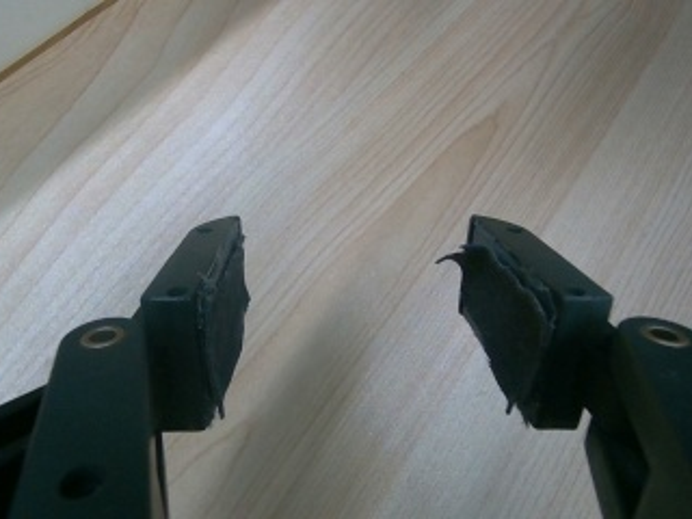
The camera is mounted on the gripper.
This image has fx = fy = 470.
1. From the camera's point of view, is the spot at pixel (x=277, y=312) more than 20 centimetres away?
No.
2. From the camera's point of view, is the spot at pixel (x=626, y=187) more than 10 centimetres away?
Yes.
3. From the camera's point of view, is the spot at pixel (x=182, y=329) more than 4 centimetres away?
Yes.
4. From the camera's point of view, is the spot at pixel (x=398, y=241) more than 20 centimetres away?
No.
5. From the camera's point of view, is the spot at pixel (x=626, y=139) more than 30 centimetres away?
No.
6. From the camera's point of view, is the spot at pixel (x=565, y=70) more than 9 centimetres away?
Yes.
